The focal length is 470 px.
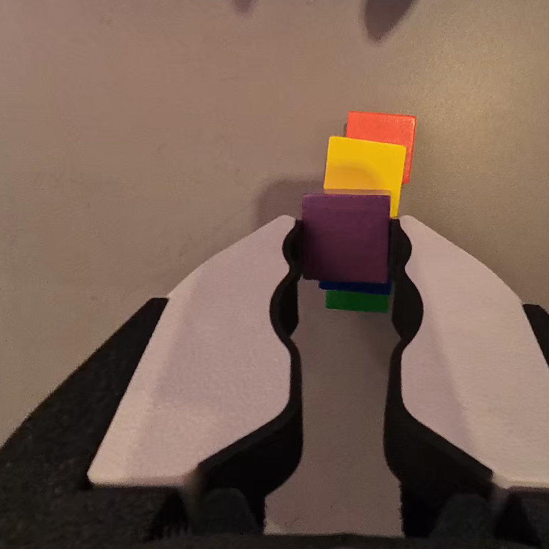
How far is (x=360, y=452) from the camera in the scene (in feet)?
0.748

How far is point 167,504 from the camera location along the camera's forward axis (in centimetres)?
6.5

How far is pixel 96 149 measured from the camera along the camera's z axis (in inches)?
8.76

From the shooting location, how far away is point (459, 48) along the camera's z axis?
0.567 feet

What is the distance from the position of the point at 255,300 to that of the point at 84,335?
0.177 meters

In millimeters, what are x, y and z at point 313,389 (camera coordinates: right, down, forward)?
(21, 54, 226)

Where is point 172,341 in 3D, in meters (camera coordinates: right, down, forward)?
(-0.017, 0.012, 0.089)

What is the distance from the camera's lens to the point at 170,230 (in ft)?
0.733

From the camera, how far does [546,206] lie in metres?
0.178

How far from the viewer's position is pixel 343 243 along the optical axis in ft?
0.423

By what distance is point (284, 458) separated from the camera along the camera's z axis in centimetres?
7.6

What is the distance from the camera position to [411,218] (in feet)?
0.389

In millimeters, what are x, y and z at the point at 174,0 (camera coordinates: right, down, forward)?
(-39, -115, 197)
